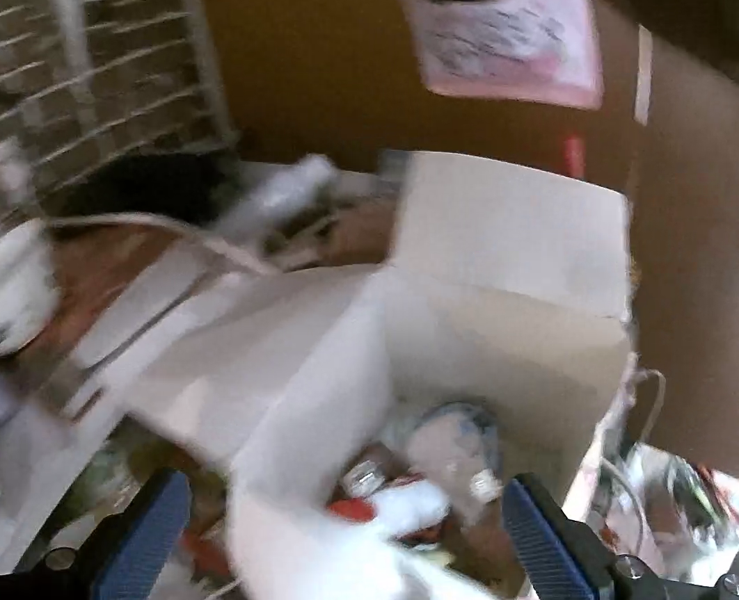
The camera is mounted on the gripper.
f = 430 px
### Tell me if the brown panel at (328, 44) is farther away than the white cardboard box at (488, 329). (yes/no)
yes

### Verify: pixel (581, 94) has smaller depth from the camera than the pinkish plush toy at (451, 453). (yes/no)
no

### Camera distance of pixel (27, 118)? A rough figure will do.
Somewhere near 39 cm.

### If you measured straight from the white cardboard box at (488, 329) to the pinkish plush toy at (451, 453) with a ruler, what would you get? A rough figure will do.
I get 8 cm.

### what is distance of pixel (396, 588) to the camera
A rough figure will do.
Its depth is about 13 cm.

